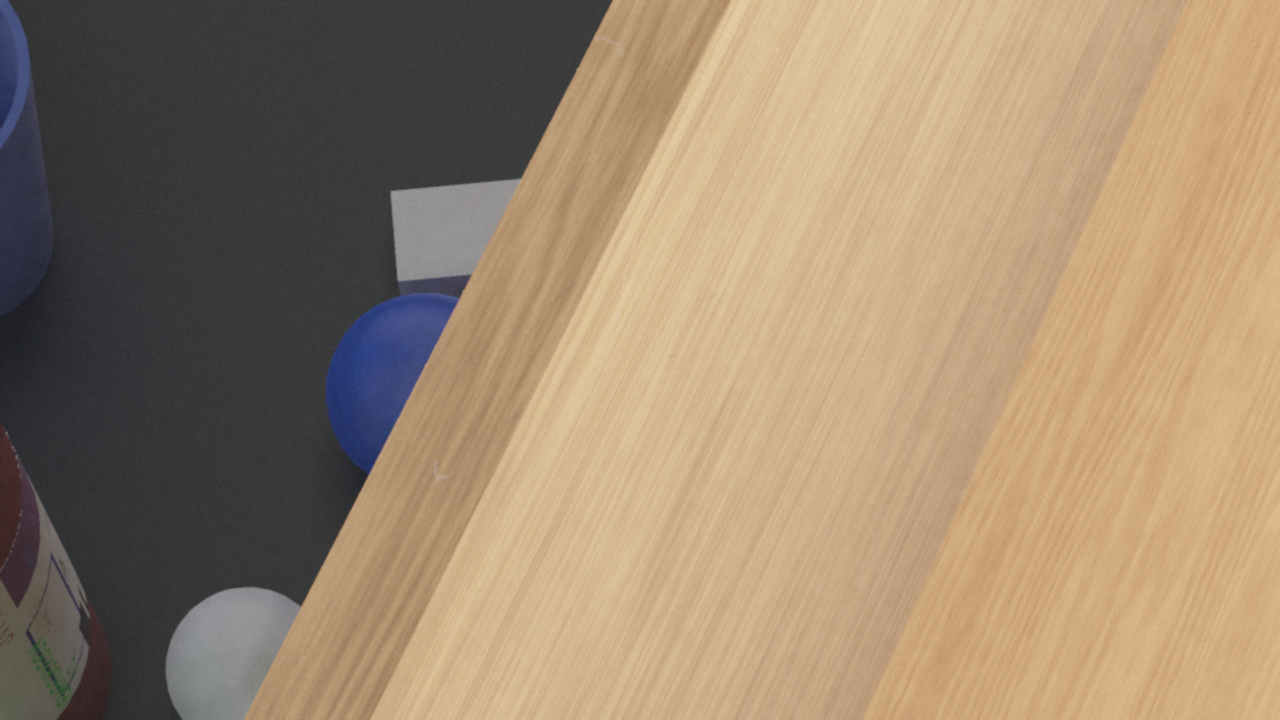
Q1. Guess how far point [34, 499] is from the lens. Use cm. Just the number.
A1. 94.1

Q2. Depth of point [1019, 228] from the viewer, in cm? Just the number.
A2. 145.1

Q3. What's the depth to point [244, 658], in cm? Just the number.
A3. 101.2

Q4. What is the depth value of point [533, 135], in cm? Just the number.
A4. 111.7

Q5. Given 400 cm, is point [1108, 173] nearer the camera than that? Reply YES or NO.
A5. YES

Q6. Where along the depth axis is point [1060, 550], counting from the camera, in cm? Just the number.
A6. 172.1

Q7. camera to point [677, 107] distance pls
Use cm. Just the number.
A7. 68.5

